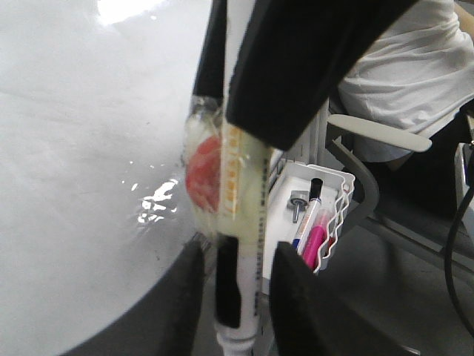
How much distance separates the camera from the marker near [304, 230] (cm)? No need to be exact. Spell it out.
Answer: forty-five centimetres
hmm, the marker near [304, 230]... left of my hand or right?
Answer: right
